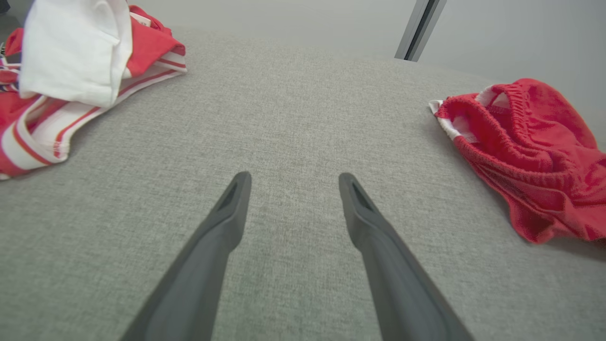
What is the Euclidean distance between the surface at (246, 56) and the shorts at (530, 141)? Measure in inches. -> 11.4 inches
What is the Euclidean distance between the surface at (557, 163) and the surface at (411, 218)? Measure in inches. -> 3.9 inches
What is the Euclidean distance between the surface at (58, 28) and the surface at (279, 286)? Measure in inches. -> 10.0 inches
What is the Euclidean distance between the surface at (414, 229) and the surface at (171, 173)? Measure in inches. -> 6.3 inches
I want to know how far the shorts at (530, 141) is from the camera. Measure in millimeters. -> 163 millimeters
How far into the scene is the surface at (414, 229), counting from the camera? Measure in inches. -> 5.6 inches
